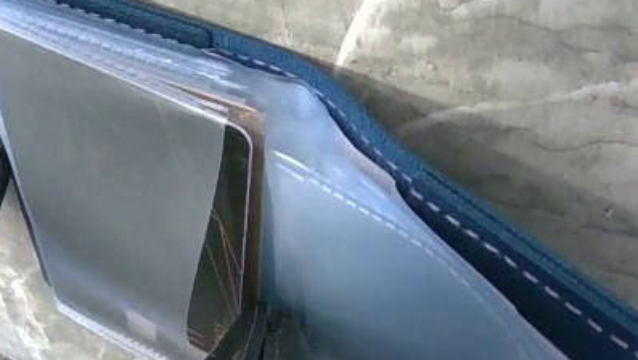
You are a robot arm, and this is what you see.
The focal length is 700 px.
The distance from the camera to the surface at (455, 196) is 4.1 inches.
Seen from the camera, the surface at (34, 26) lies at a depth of 4.7 inches.
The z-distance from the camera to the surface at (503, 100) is 3.8 inches.
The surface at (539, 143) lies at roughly 3.9 inches from the camera.
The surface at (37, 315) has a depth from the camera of 9.0 inches.
